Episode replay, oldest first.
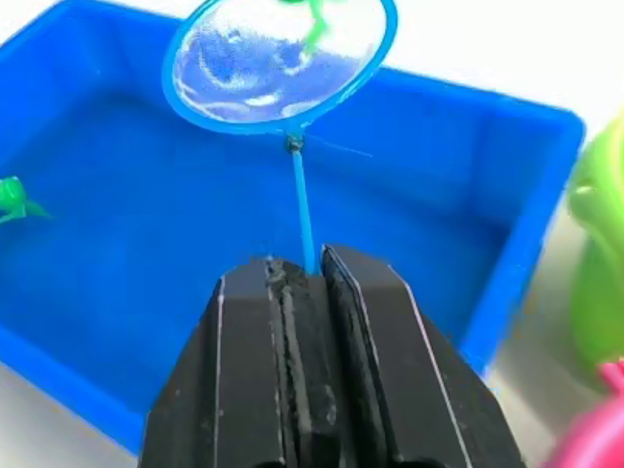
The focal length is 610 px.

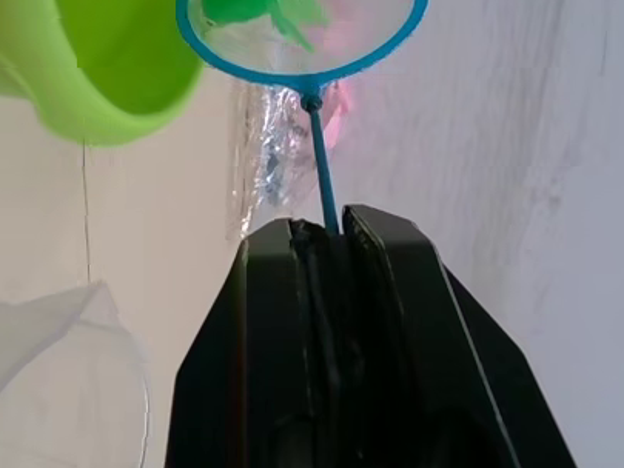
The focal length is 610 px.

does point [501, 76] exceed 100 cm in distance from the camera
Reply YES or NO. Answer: NO.
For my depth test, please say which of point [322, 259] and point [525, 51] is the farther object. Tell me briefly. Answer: Point [525, 51].
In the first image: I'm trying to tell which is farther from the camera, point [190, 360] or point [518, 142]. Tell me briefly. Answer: The farther one is point [518, 142].
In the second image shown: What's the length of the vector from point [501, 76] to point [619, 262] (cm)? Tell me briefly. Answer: Approximately 23.7 cm.
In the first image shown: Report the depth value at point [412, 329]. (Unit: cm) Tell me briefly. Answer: Roughly 6.8 cm from the viewpoint.
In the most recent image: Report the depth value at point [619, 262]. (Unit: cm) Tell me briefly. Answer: 65.6 cm.
